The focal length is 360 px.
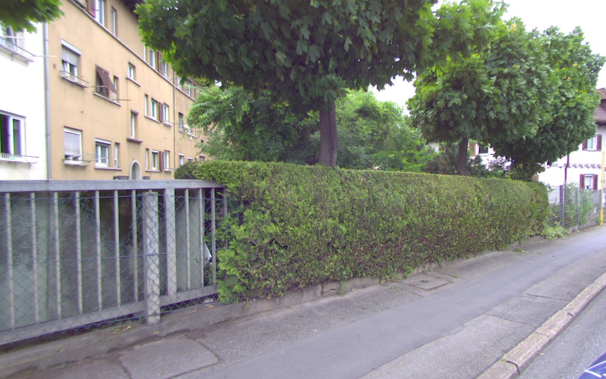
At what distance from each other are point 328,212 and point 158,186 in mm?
1947

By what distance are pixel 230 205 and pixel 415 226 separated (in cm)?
313

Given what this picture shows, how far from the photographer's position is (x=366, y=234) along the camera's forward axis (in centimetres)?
484

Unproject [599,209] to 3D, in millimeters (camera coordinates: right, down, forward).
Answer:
(13749, 907, 16757)

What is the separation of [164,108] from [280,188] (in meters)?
23.1

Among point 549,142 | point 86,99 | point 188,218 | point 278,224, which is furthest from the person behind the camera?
point 86,99

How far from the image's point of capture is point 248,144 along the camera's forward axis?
1292 cm

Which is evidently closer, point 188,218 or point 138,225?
point 138,225

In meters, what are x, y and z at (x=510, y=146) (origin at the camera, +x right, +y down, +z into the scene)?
(6.10, -1.22, 10.63)

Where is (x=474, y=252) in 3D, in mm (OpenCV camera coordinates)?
(3530, 1246, 7444)

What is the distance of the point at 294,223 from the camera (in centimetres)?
397

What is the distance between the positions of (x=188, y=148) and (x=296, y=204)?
1039 inches

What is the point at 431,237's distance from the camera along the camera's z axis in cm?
601

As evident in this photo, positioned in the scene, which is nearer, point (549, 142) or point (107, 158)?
point (549, 142)

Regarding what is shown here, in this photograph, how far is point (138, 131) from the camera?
1933cm

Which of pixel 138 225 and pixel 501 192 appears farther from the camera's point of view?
pixel 501 192

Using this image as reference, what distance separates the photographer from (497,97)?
6784mm

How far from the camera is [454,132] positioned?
7.38 m

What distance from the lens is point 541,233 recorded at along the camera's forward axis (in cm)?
1055

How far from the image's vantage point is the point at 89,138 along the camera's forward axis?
14572 millimetres

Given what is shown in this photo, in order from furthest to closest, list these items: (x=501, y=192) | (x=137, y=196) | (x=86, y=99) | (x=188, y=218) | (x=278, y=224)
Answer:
(x=86, y=99), (x=501, y=192), (x=278, y=224), (x=188, y=218), (x=137, y=196)

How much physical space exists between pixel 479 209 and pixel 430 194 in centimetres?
183

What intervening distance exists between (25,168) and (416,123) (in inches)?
442
